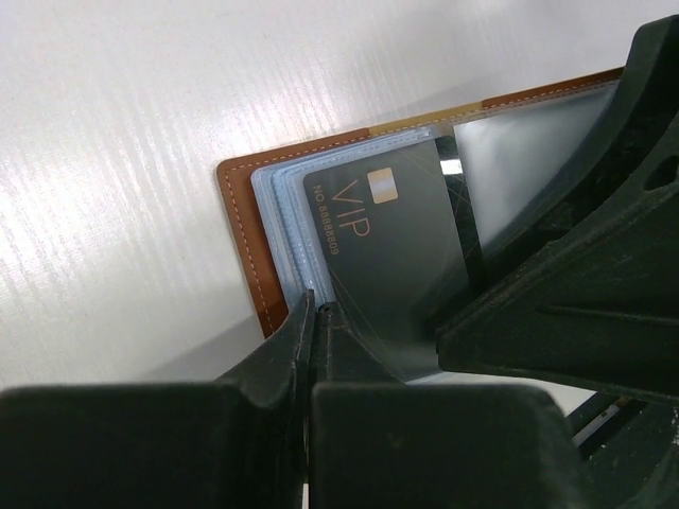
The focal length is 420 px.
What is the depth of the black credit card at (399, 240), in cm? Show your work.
Actual size ~ 8.1 cm
Edge pixels: (376, 155), (434, 365)
Size in pixels = sqrt((434 - 376)**2 + (365 - 155)**2) = 218 px
Distance from the camera = focal length * actual size / size in pixels = 420 * 8.1 / 218 = 15.6 cm
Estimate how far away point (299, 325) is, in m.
0.11
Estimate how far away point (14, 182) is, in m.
0.12
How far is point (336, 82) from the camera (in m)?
0.16
